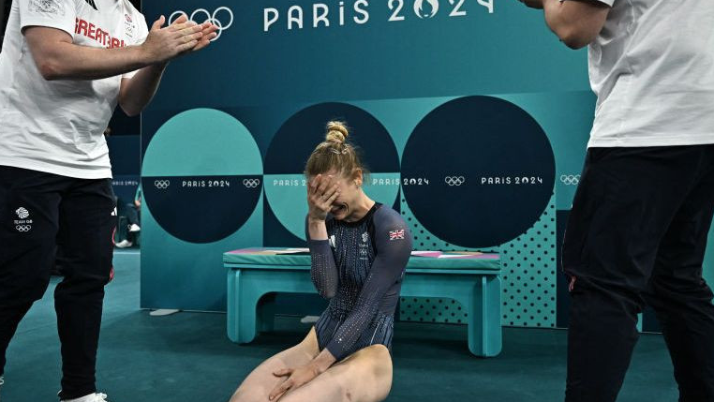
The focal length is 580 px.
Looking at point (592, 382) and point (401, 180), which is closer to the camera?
point (592, 382)

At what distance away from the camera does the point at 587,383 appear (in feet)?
3.83

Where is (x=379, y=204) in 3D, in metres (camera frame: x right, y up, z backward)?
(0.08, -0.01, -2.09)

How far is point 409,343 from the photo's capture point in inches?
116

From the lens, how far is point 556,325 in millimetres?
3268

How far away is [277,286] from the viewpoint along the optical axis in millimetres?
2966

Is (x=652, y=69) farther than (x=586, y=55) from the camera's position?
No

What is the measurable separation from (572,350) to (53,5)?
4.97ft

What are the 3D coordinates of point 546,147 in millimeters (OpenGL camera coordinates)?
(1070, 301, -3292)

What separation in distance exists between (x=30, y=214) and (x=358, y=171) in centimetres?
101

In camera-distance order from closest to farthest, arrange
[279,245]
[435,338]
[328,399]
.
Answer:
[328,399] < [435,338] < [279,245]

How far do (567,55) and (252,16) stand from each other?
1.94 m

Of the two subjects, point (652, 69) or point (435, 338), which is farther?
point (435, 338)

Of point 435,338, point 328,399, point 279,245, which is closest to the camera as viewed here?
point 328,399

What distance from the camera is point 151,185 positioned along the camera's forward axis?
12.7 ft

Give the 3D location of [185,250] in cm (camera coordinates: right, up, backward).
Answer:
(-114, -33, -378)

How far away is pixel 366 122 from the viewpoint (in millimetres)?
3536

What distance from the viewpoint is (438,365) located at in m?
2.53

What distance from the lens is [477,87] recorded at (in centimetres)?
338

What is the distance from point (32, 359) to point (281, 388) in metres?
1.56

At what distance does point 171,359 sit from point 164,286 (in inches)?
50.5

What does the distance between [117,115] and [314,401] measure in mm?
12491

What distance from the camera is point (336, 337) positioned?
1.75 meters
